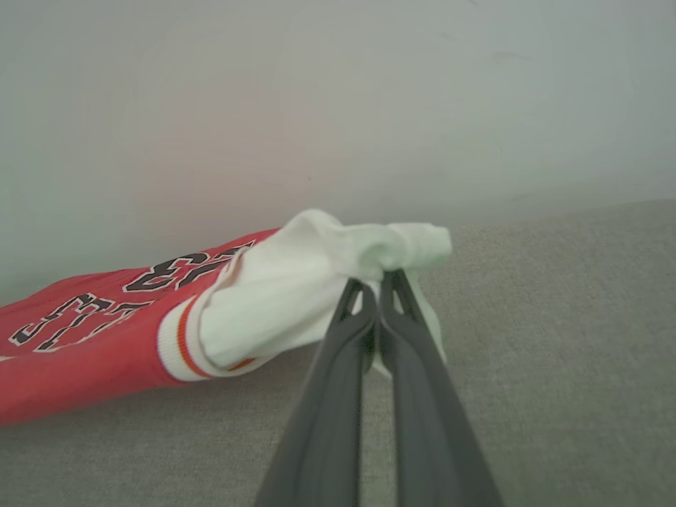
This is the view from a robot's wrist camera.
the spot at x=668, y=164 observed depth ... 14.3in
which nearer the spot at x=367, y=132 vs the spot at x=626, y=286 ... the spot at x=626, y=286
viewer distance to the spot at x=296, y=247 ... 5.2in
